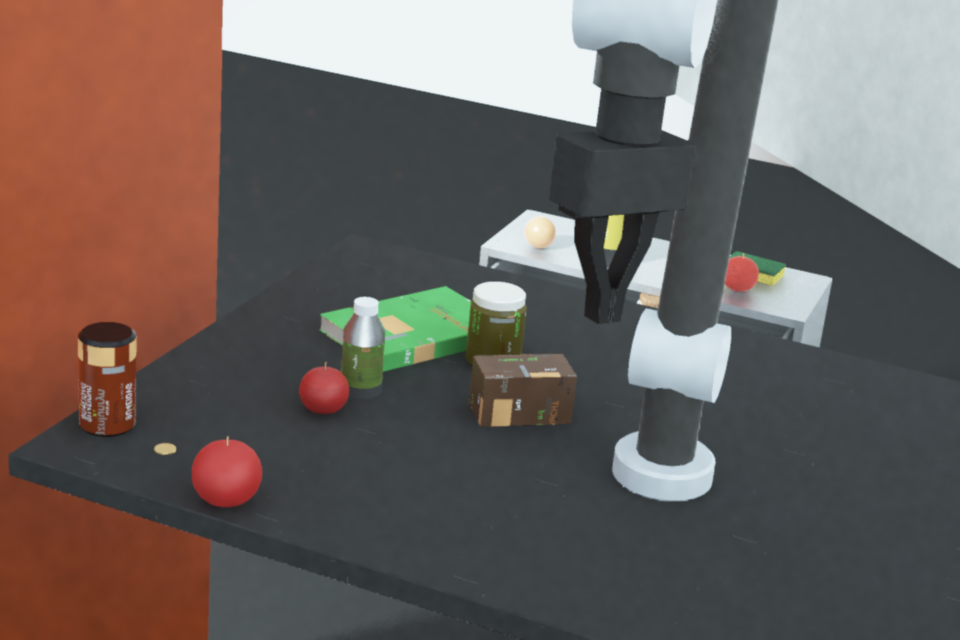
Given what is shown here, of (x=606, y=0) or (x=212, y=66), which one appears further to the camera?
(x=212, y=66)

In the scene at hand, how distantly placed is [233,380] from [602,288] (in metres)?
0.821

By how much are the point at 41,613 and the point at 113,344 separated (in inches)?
30.48

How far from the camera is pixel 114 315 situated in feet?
8.136

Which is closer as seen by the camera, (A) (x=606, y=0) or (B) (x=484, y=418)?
(A) (x=606, y=0)

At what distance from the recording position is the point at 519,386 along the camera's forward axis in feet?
6.634

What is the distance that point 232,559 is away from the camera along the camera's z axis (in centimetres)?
343.4

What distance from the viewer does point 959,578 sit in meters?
1.805

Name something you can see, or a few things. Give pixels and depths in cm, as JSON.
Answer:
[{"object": "bottle", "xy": [363, 350], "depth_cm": 204.7}, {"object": "box", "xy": [522, 390], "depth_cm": 202.5}]

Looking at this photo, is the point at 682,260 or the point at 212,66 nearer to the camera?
the point at 682,260

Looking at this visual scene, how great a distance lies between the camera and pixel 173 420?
6.497ft

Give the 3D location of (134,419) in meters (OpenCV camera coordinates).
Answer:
(-0.409, 0.118, 1.946)

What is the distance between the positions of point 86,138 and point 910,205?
387.1 centimetres

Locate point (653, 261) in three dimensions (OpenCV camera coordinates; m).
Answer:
(0.365, -0.123, 3.462)

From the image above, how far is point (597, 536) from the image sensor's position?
1.819 meters

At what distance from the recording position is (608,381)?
2.185m

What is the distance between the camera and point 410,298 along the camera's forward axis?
2321mm

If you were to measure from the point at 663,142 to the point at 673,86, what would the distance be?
5.4 cm
